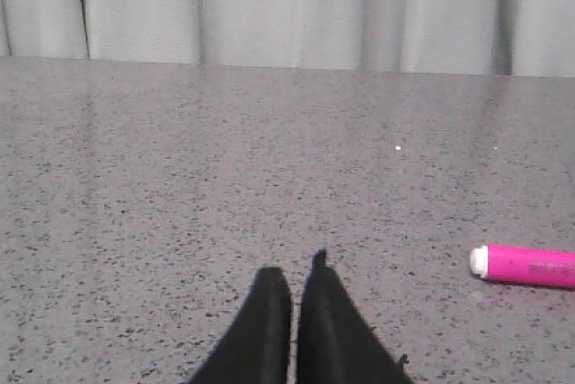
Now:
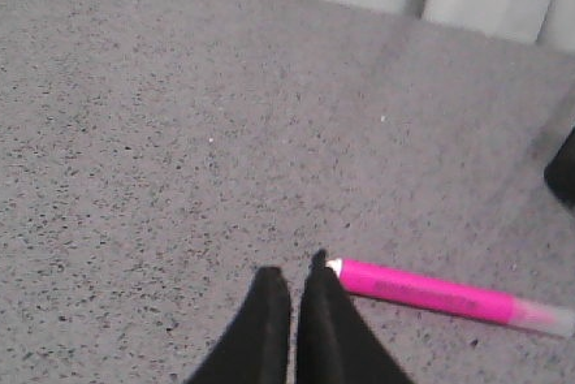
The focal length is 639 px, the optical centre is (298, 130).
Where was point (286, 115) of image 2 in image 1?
[396, 154]
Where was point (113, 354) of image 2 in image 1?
hidden
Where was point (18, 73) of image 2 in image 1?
[141, 147]
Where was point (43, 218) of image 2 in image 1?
[179, 244]
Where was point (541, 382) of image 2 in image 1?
out of view
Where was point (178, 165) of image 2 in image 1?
[300, 197]
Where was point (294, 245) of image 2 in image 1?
[432, 248]
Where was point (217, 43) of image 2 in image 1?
[316, 111]
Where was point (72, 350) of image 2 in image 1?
hidden
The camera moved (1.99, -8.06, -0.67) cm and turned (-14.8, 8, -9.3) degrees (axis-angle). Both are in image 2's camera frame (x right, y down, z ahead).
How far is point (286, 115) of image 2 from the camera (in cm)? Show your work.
Same point in image 1: (396, 154)
Lens distortion: small
With the camera's turn undone = (396, 154) rotated by (14.8, -8, 9.3) degrees = (315, -4)
Shift in y = -4 - 115 = -119 px
Pixels from centre = -4 - 130 = -134 px
Depth = (focal length × move down - pixels from centre × move ahead) / shift = (639 × (-8.06) - (-134) × (-0.67)) / (-119) = (-5150.34 - 89.78) / (-119) = -5240.12 / (-119) = 44.0 cm
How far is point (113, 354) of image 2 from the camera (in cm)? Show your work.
Same point in image 1: hidden, so can't triangulate
Estimated depth ≈ 26.5 cm
